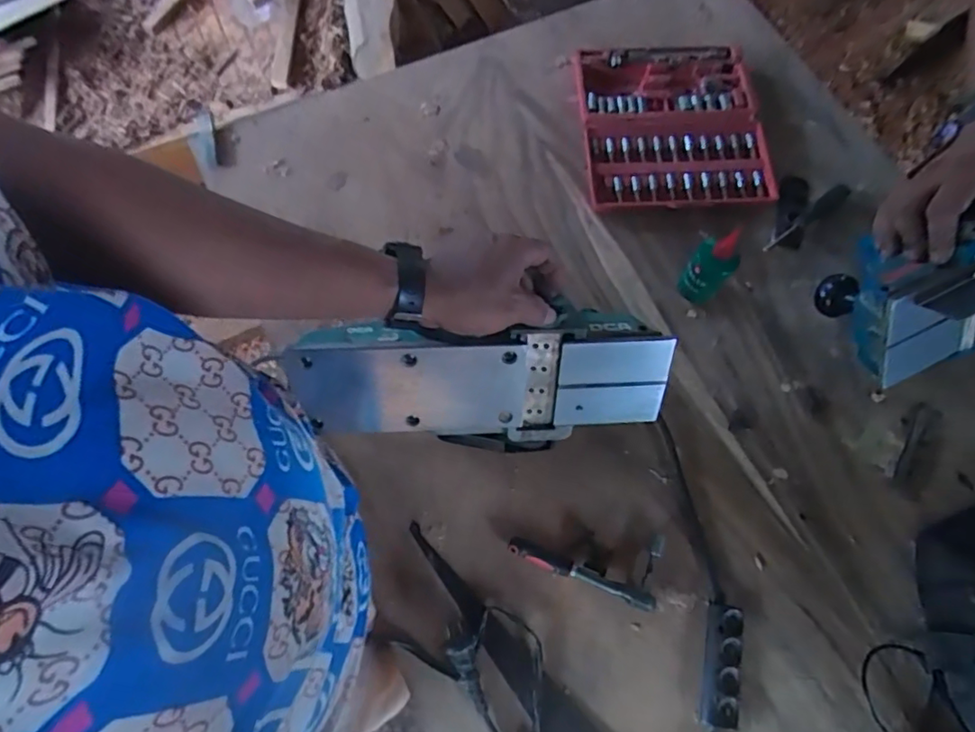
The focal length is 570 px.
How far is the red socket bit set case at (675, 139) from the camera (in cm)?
76.3
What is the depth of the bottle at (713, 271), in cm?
64.6
